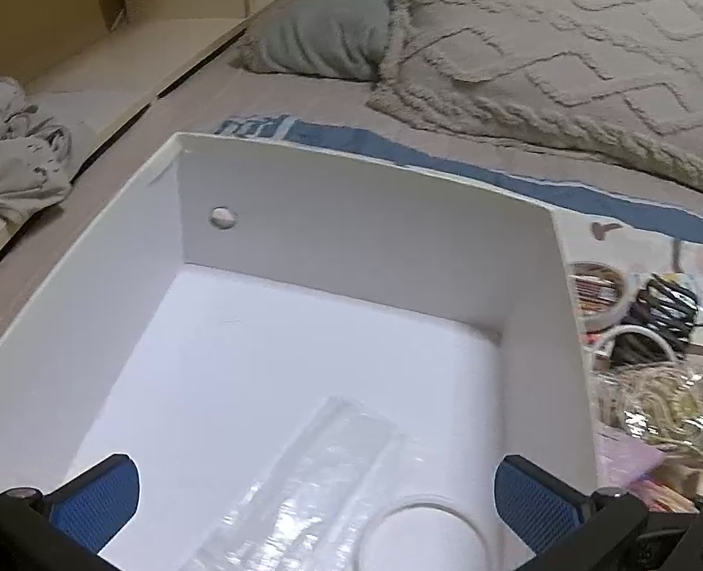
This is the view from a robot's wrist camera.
Operator: What's the depth of the spot at 597,565 in this frame in cm? Answer in a sentence.
Robot: The spot at 597,565 sits about 6.7 cm away.
Operator: What's the z-distance of the spot at 356,350 from the camera in cm? Tell me briefly.
Robot: About 37.7 cm.
Operator: The spot at 565,117 is less than 40 cm from camera, true?
Robot: no
Operator: Who's farther from the camera here, the spot at 316,474 or the spot at 214,374? Tell me briefly.
Robot: The spot at 214,374, I'd say.
